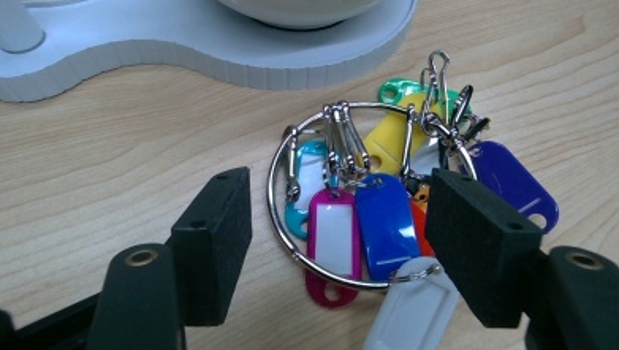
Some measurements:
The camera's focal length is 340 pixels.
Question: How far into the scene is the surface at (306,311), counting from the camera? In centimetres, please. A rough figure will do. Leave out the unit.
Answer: 19

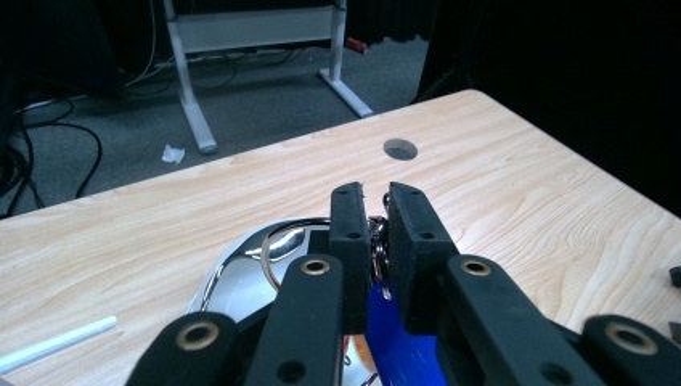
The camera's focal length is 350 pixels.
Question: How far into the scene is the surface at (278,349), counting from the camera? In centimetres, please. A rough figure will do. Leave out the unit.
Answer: 5

